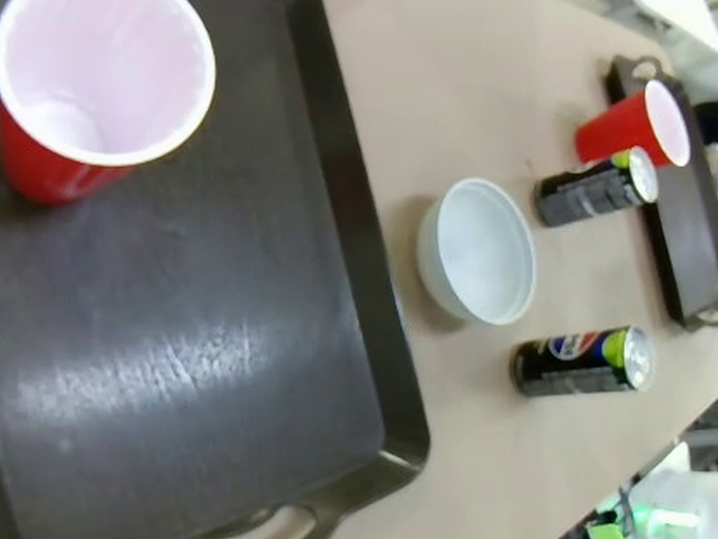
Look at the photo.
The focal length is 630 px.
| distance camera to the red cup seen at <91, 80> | 30 cm |
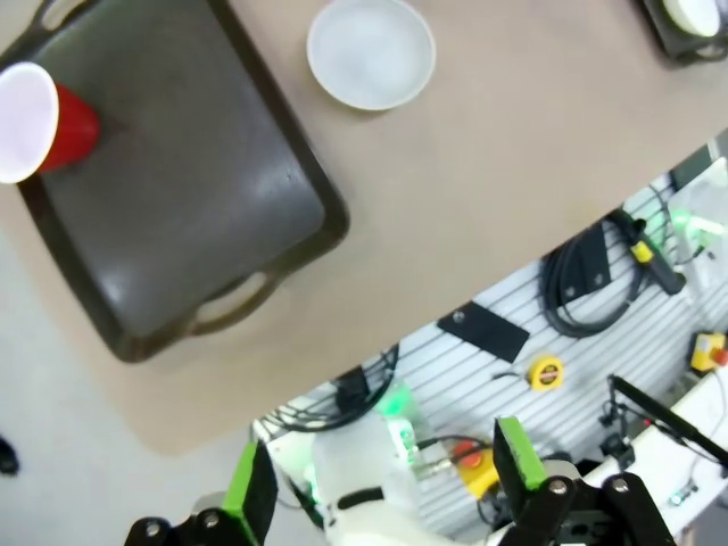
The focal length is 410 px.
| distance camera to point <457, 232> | 45 cm |
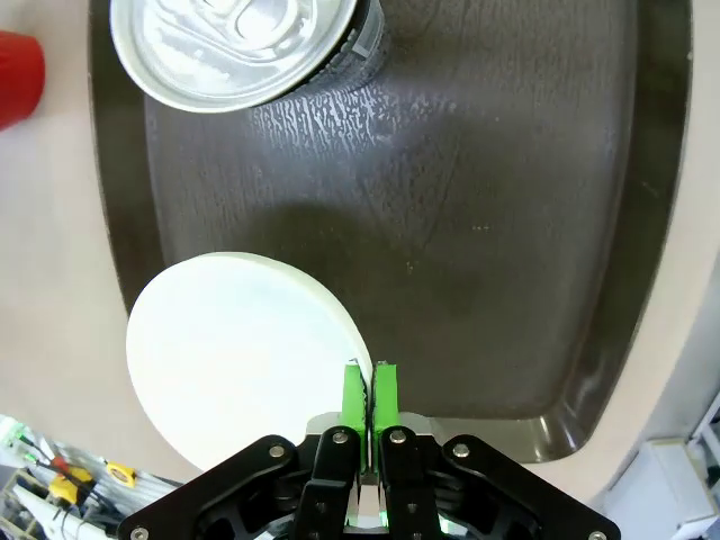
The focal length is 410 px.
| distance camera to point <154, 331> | 17 cm |
